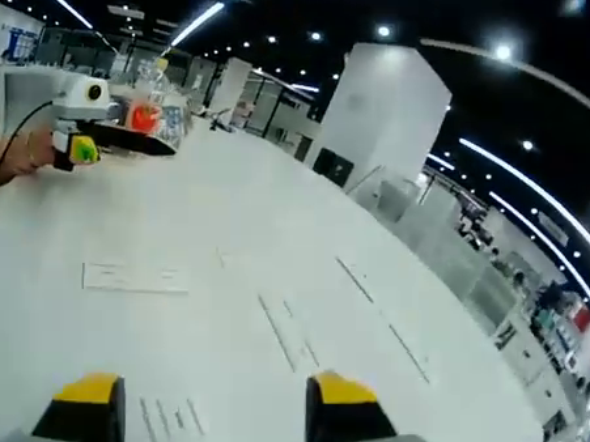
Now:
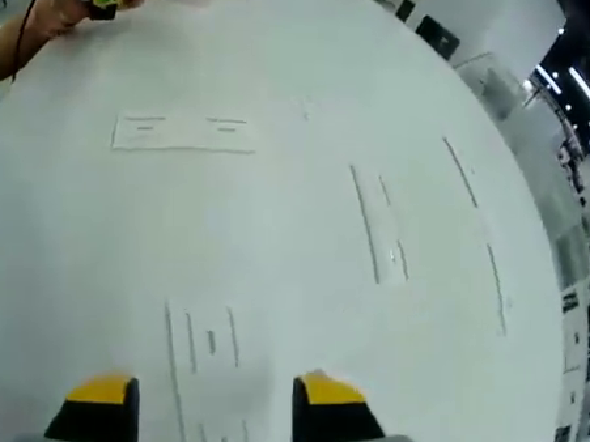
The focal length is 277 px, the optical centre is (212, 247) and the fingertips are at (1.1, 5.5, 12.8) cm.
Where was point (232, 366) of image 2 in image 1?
[198, 435]
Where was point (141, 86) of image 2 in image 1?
[99, 238]
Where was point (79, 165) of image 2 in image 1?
[55, 294]
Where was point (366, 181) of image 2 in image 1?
[273, 305]
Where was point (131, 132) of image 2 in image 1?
[96, 275]
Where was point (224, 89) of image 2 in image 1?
[161, 244]
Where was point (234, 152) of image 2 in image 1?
[172, 293]
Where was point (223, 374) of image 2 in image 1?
[193, 441]
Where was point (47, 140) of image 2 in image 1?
[25, 269]
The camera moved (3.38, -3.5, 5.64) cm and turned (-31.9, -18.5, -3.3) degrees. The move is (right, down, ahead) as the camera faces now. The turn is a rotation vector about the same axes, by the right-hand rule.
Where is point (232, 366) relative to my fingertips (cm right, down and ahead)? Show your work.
Match in image 1: (198, 435)
Lens distortion: too large to triangulate
Depth by eye ≈ 13.6 cm
Right of the camera ≈ 1.1 cm
Down from the camera ≈ 6.3 cm
Offset = (right, down, depth) - fingertips = (1.1, 6.3, 13.6) - (1.1, 5.5, 12.8) = (0.0, 0.8, 0.8) cm
Is that point where the fingertips would close? maybe
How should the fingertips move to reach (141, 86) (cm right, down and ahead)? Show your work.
Match in image 1: (99, 238)
Lens distortion: noticeable, but triangulation still works here
Corrected for the turn = (99, 238) rotated by (31.9, 18.5, 3.3) degrees = (190, 64)
Disparity in x = 190 - 141 = 49 px
Pixels from centre = 190 - 212 = -22 px
Depth = (focal length × move right - pixels from centre × move ahead) / disparity = (277 × 3.38 - (-22) × 5.64) / 49 = (936.26 - (-124.08)) / 49 = 1060.34 / 49 = 21.6 cm
Right of the camera ≈ -6.4 cm
Down from the camera ≈ -14.7 cm
Offset = (right, down, depth) - fingertips = (-6.4, -14.7, 21.6) - (1.1, 5.5, 12.8) = (-7.5, -20.2, 8.8) cm
Is that point where the fingertips would close? no
